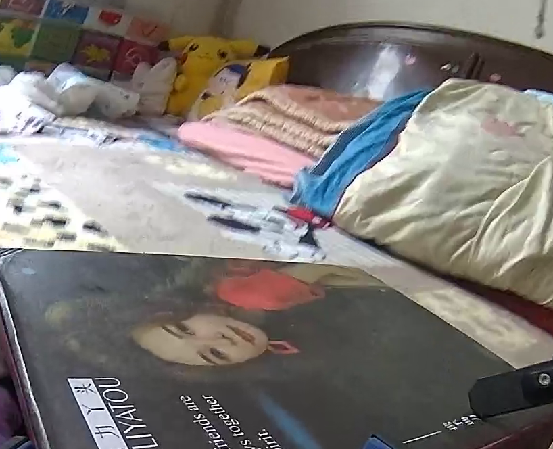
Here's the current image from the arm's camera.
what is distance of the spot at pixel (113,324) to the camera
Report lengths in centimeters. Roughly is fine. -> 19 centimeters.
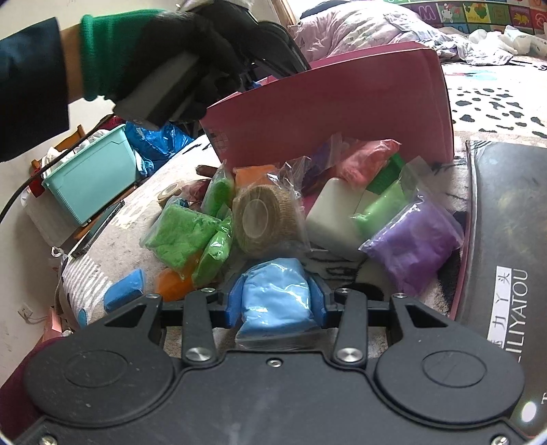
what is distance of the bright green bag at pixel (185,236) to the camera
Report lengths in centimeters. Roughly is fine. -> 19 centimeters.
